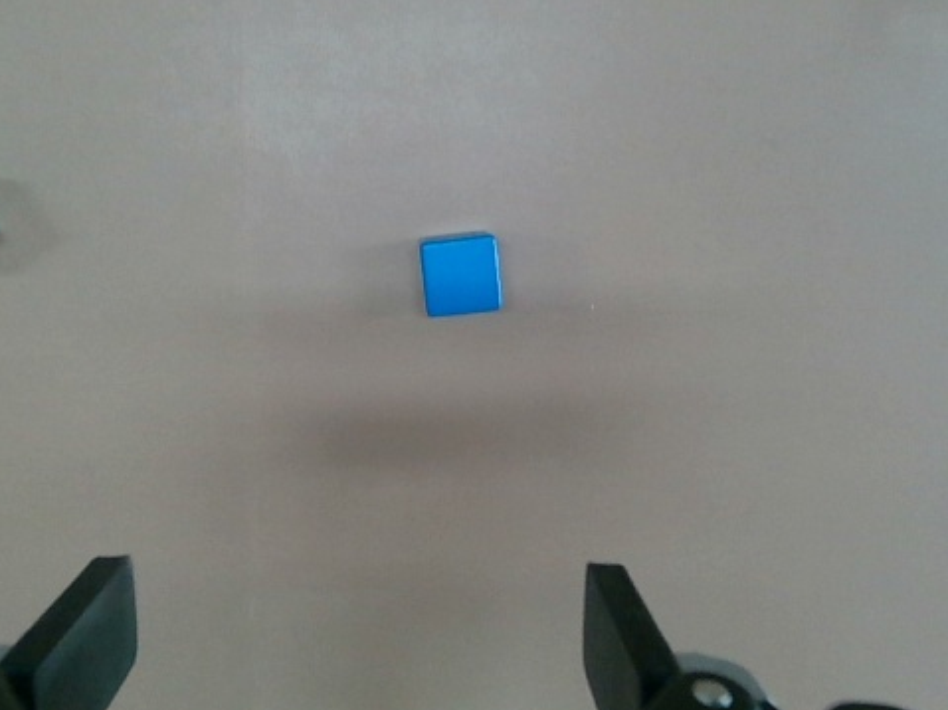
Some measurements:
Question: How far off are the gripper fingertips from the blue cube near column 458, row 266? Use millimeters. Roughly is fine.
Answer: 351

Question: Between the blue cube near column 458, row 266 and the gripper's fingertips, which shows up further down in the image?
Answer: the gripper's fingertips

